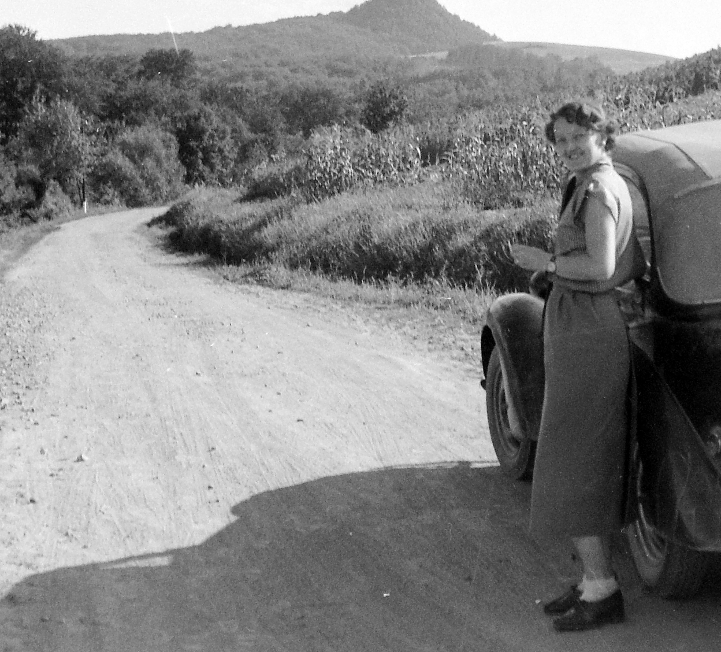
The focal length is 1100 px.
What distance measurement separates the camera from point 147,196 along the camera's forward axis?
3075 inches

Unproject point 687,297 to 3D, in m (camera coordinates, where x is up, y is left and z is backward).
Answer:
(0.10, -1.20, -3.99)

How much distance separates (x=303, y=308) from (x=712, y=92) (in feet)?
52.5

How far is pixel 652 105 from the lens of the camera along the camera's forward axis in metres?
22.2

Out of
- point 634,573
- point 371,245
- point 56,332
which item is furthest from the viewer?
point 371,245

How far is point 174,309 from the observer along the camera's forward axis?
47.0 feet

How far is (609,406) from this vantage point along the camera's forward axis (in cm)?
398

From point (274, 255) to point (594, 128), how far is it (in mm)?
18821

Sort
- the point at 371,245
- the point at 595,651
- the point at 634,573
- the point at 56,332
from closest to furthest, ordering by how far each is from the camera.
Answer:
the point at 595,651 < the point at 634,573 < the point at 56,332 < the point at 371,245

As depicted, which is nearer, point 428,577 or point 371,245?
point 428,577

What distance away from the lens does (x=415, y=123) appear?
4069 cm

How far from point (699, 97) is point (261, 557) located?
21.7m

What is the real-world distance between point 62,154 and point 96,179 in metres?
11.2

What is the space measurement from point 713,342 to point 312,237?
18234mm

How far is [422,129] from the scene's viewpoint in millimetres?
32751

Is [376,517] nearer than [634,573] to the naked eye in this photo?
No

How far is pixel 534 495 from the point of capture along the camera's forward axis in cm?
412

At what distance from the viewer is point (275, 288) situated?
18023 mm

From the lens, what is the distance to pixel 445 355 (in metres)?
10.1

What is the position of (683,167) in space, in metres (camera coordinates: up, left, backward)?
(0.62, -1.26, -4.25)

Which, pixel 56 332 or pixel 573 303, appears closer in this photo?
pixel 573 303

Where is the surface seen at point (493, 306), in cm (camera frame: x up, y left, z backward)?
(10, -68, -557)

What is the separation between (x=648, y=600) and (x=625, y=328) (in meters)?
1.09
